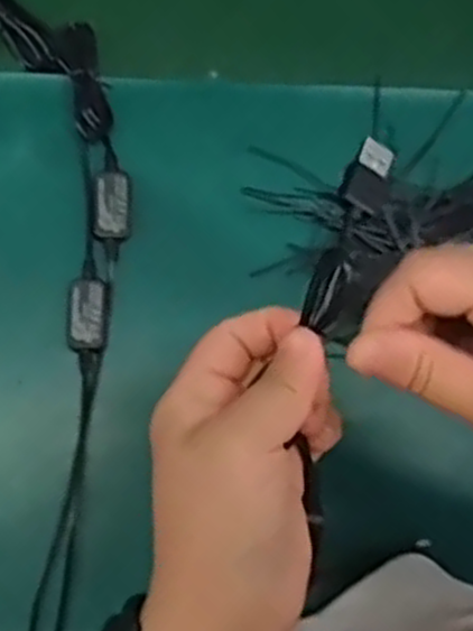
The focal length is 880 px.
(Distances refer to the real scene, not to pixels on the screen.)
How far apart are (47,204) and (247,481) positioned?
290mm

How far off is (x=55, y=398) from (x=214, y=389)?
0.719ft

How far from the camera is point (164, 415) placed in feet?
0.987

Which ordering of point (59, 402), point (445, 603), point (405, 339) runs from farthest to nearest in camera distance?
1. point (59, 402)
2. point (445, 603)
3. point (405, 339)

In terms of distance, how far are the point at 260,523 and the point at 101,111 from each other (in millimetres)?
323

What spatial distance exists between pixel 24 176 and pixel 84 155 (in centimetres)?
4.1

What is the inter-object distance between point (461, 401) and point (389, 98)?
31.1cm

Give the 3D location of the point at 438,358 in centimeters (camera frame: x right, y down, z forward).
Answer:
(6.5, 1.4, 29.7)

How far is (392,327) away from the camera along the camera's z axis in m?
0.302

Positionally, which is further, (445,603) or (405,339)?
(445,603)

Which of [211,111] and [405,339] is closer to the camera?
[405,339]

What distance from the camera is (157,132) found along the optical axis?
0.533 meters

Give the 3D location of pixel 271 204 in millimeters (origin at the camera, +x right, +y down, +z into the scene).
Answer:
(21, -67, 541)

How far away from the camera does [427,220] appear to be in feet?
1.785

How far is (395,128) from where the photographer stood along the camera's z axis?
1.811ft

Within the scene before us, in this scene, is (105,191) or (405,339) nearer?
(405,339)

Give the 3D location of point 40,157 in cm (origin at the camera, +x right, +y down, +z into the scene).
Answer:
(-11.8, -9.5, 52.2)

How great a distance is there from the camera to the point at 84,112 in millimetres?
520

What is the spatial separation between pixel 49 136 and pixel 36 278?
0.293ft

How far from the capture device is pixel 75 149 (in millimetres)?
534

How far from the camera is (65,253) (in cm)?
51.5

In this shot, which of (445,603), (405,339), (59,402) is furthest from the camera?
(59,402)

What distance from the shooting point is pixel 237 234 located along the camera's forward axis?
1.782 ft
